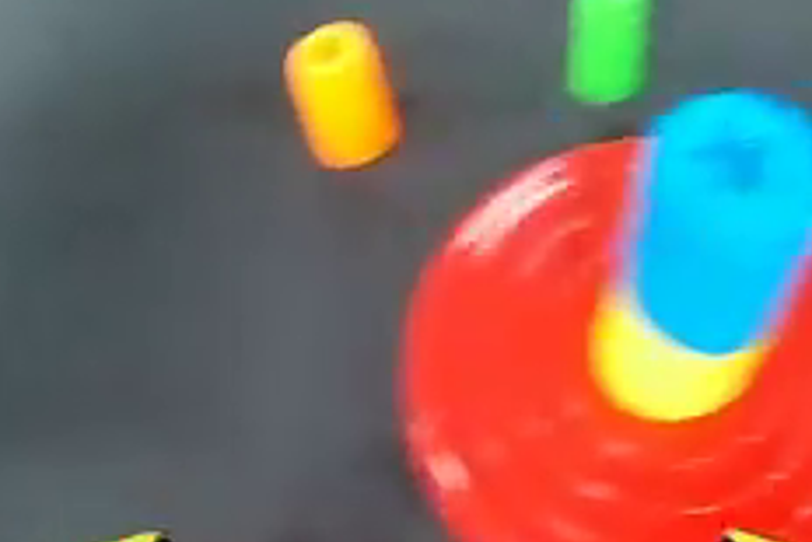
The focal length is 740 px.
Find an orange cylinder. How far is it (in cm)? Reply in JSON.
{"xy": [337, 75], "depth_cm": 25.7}
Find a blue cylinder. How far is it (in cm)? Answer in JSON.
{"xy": [740, 180], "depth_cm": 13.8}
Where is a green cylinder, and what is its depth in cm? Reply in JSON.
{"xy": [607, 22], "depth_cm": 26.9}
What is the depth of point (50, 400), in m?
0.261
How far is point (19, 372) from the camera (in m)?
0.268
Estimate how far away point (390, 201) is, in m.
0.290
